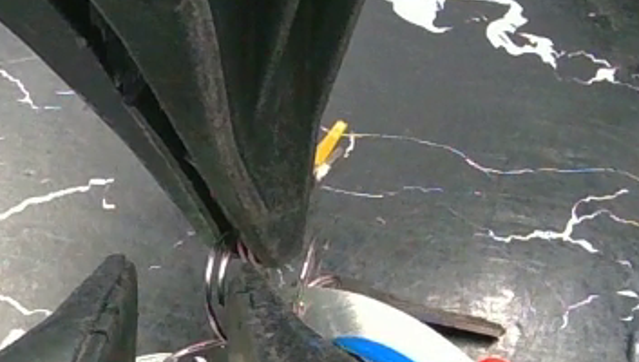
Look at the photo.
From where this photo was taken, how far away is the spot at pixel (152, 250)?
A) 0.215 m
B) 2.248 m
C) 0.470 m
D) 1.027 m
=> A
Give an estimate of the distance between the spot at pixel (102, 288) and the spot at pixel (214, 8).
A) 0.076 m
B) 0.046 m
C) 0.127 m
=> B
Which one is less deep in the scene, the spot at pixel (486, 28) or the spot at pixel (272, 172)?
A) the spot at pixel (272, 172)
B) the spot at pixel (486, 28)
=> A
